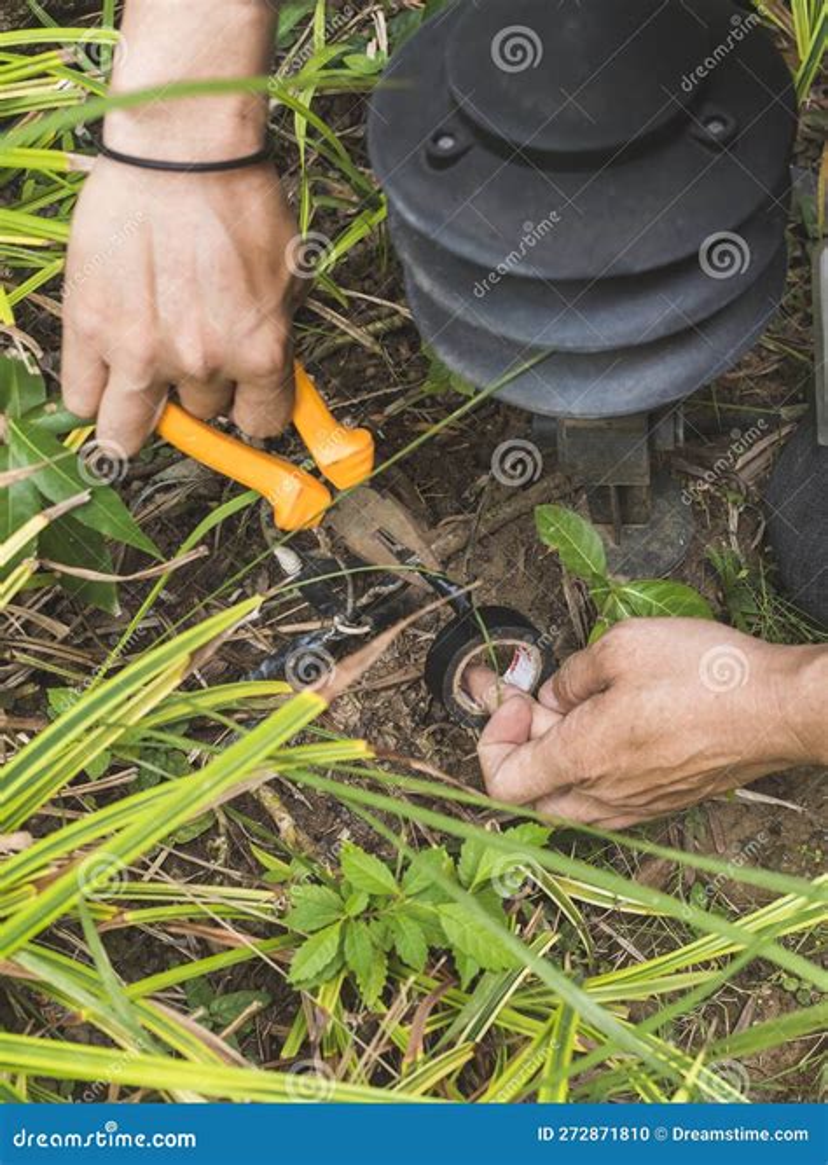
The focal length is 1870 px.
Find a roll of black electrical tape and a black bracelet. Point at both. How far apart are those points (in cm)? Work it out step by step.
Roll of black electrical tape: at (486, 650), depth ≈ 81.3 cm
Black bracelet: at (189, 166), depth ≈ 64.7 cm
Offset across the image ≈ 20.4 cm
Depth offset = 81.3 − 64.7 = 16.6 cm
Total distance = √(offset across the image² + depth offset²) = √(20.4² + 16.6²) = 26.3 cm
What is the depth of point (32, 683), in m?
0.815
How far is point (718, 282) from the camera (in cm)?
63.4
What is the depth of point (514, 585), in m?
0.846
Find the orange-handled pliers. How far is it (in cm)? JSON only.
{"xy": [275, 470], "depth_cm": 72.0}
